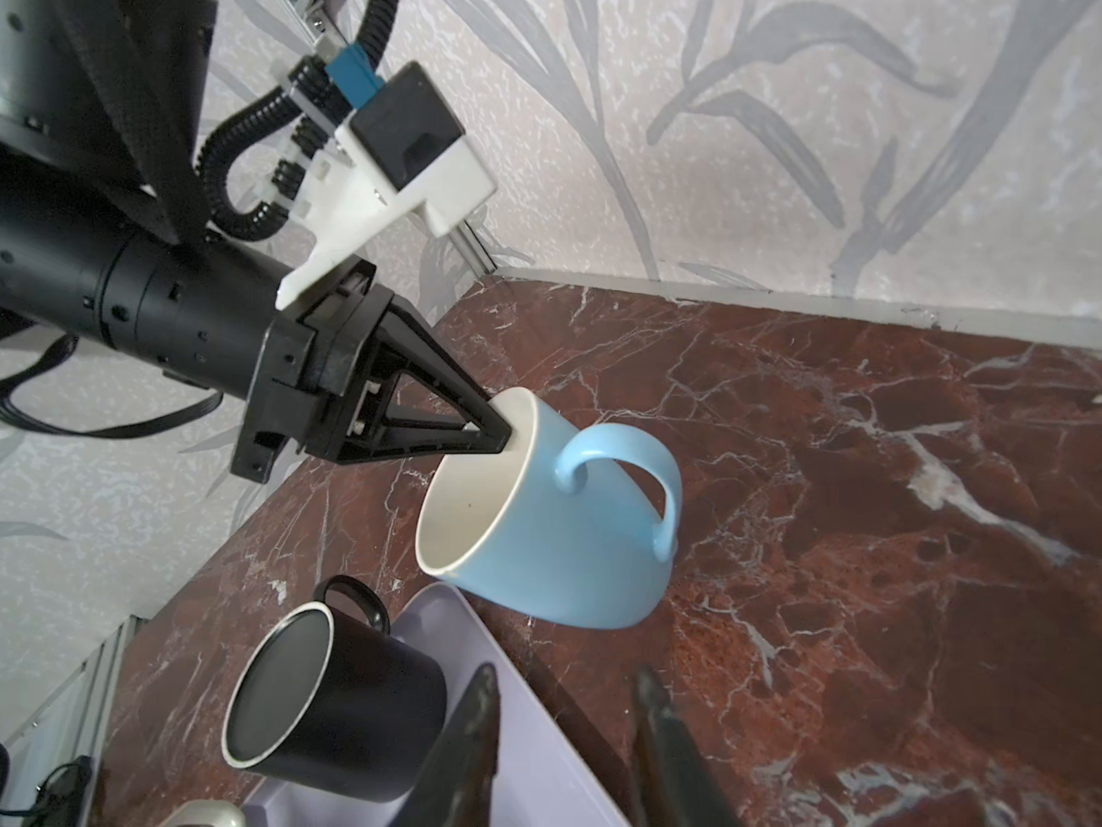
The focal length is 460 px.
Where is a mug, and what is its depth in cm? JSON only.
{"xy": [544, 532], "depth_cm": 17.5}
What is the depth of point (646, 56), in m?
0.349
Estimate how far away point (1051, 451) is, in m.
0.224
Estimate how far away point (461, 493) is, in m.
0.232
